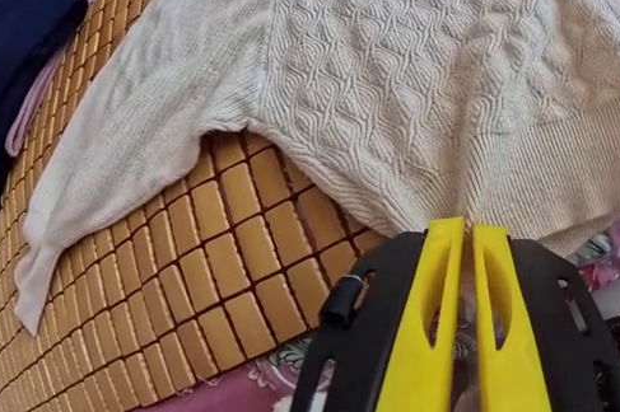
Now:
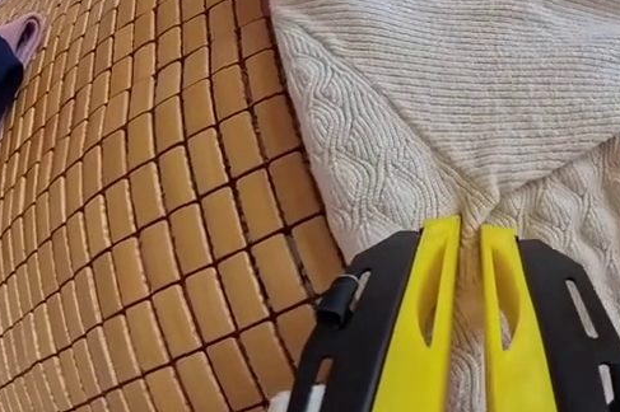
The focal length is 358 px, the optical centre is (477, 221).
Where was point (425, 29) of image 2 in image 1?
out of view
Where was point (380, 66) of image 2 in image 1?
out of view
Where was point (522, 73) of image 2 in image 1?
out of view
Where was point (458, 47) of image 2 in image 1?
out of view
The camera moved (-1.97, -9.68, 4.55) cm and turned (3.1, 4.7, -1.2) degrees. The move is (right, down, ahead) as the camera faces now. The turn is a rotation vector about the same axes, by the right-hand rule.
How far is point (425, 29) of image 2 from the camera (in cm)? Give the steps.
Same point in image 1: out of view, so can't triangulate
Depth by eye ≈ 19.6 cm
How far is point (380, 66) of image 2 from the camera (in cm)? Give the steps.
Same point in image 1: out of view, so can't triangulate
Depth by eye ≈ 18.5 cm
